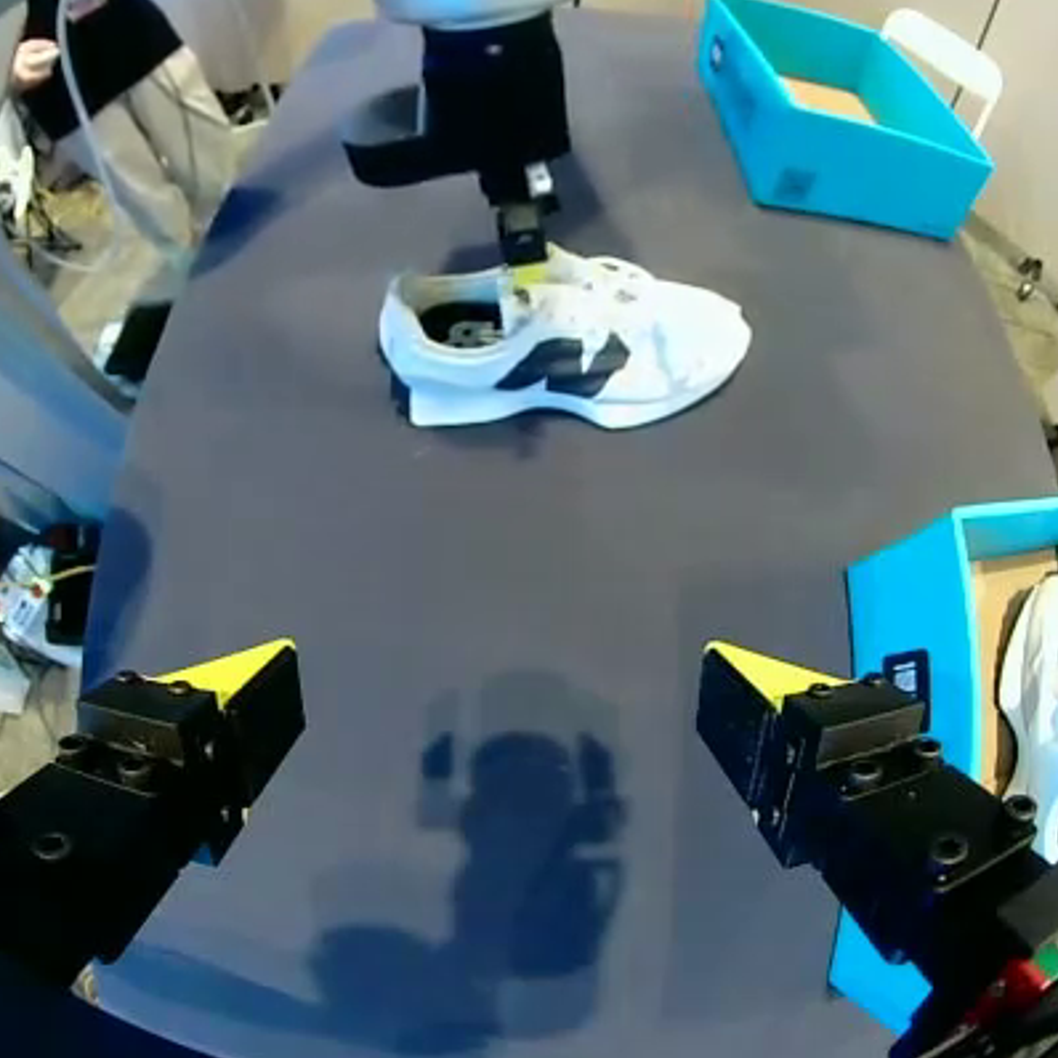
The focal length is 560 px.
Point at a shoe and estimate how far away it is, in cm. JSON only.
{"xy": [615, 346], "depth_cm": 39.2}
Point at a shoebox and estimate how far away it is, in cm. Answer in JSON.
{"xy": [841, 128], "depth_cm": 42.6}
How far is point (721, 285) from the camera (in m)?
0.496
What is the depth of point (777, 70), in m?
0.669
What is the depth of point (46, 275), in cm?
173.4
